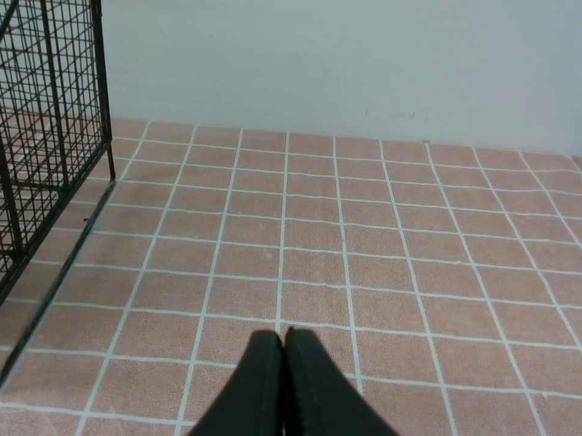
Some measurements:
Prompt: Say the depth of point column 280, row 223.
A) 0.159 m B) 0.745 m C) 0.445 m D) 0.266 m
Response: C

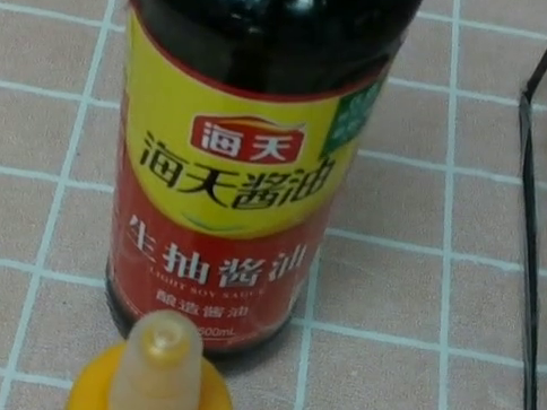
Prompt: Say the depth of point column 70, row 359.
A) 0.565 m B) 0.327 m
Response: B

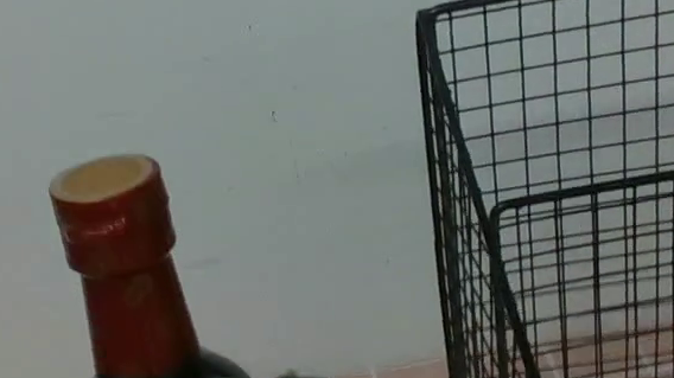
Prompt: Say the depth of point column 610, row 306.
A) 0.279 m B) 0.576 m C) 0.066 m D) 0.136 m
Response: B

